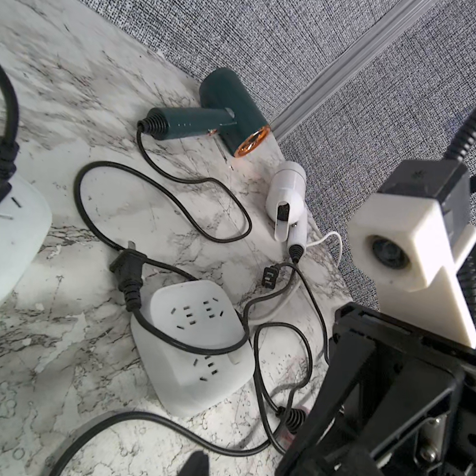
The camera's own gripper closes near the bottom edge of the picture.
Query: How far forward until the jaws are level with the black plug located at <125, 267>? I need it in cm. Digits only.
Result: 16.3
Query: How far to the left or right of where the gripper is pointing is the black plug located at <125, 267>? I need it in cm. Digits only. Positive means left.
Result: 11.2
